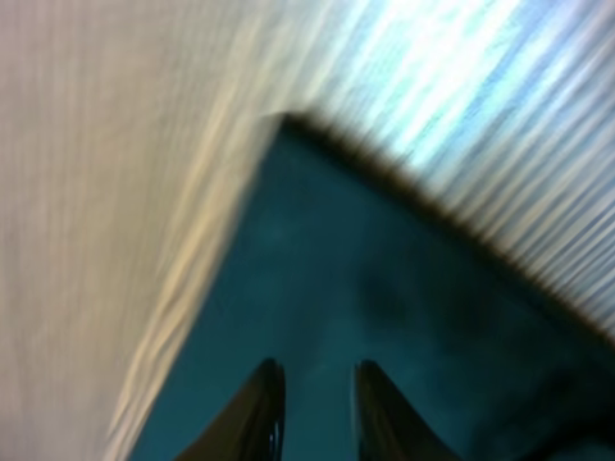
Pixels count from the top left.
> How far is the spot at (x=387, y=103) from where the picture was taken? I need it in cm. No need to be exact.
12cm
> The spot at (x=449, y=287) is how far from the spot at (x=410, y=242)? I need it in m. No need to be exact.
0.02m
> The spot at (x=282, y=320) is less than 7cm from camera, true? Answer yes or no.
no
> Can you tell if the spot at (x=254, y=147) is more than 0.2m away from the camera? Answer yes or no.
no
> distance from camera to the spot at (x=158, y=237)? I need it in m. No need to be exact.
0.19m
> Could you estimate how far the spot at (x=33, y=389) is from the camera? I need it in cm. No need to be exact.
34cm
